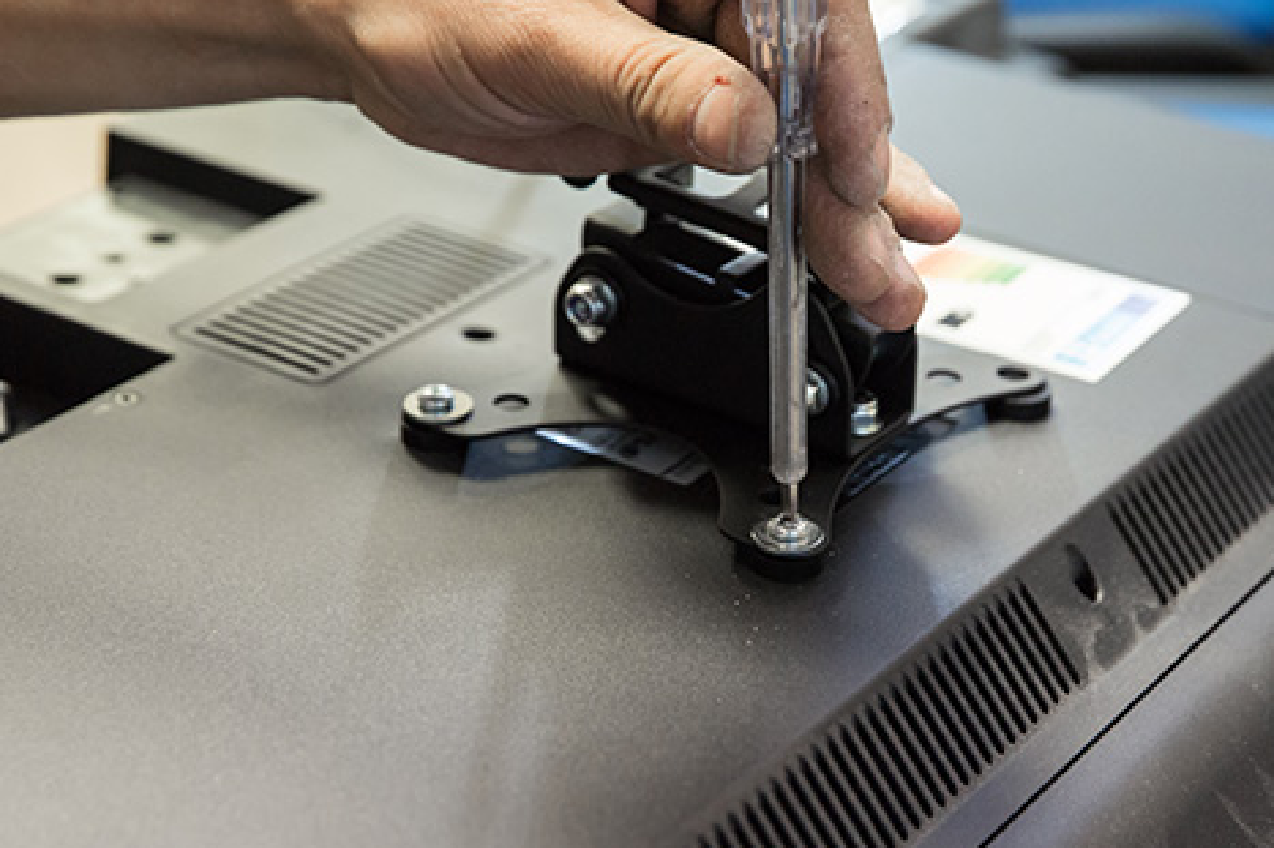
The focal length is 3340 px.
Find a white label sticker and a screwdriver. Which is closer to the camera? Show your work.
White label sticker: at (1038, 306), depth ≈ 89.2 cm
Screwdriver: at (795, 94), depth ≈ 75.6 cm
Depths: 75.6 < 89.2
Closer to the camera: screwdriver
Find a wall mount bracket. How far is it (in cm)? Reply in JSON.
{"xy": [713, 364], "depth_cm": 82.2}
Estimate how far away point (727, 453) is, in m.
0.812
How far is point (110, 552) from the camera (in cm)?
77.0
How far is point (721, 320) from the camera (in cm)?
81.7
